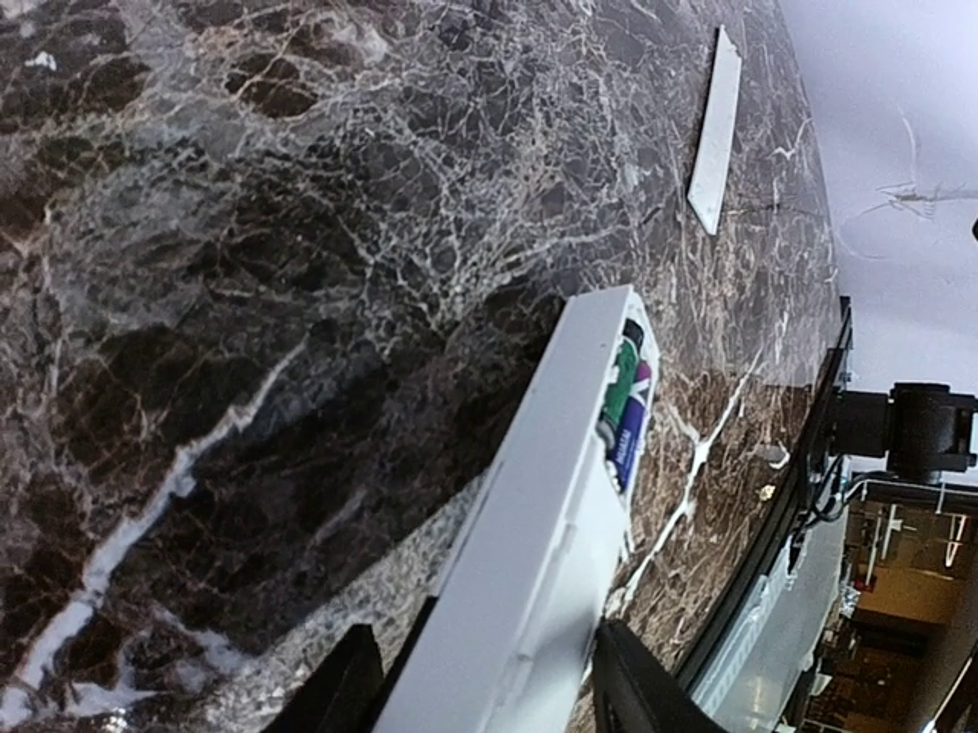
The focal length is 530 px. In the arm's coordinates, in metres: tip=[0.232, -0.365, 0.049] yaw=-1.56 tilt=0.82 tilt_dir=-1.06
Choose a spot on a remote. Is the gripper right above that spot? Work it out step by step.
Remote: at (535, 536)
Going straight down, the gripper lands at: (489, 646)
Error right in the picture ~ 0.004 m
Error up in the picture ~ 0.025 m
Picture right, in the arm's axes = (cos(yaw), sin(yaw)) = (cos(-1.56), sin(-1.56)) = (0.011, -1.000)
Picture up, in the arm's axes = (-sin(yaw), cos(yaw)) = (1.000, 0.011)
Move = error right * picture right + error up * picture up = 0.004 * (0.011, -1.000) + 0.025 * (1.000, 0.011) = (0.025, -0.004) m
Goal = tip + move = (0.232, -0.365) + (0.025, -0.004) = (0.257, -0.369) m
Length of the move = sqrt(0.025**2 + (-0.004)**2) = 0.025 m
Lined up (within 0.02 m)? 0.025 >= 0.02, so no
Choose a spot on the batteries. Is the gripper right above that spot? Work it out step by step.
Batteries: at (618, 405)
Going straight down, the gripper lands at: (489, 646)
Error right in the picture ~ 0.044 m
Error up in the picture ~ 0.044 m
Picture right, in the arm's axes = (cos(yaw), sin(yaw)) = (cos(-1.56), sin(-1.56)) = (0.011, -1.000)
Picture up, in the arm's axes = (-sin(yaw), cos(yaw)) = (1.000, 0.011)
Move = error right * picture right + error up * picture up = 0.044 * (0.011, -1.000) + 0.044 * (1.000, 0.011) = (0.044, -0.044) m
Goal = tip + move = (0.232, -0.365) + (0.044, -0.044) = (0.276, -0.409) m
Length of the move = sqrt(0.044**2 + (-0.044)**2) = 0.062 m
Lined up (within 0.02 m)? 0.062 >= 0.02, so no
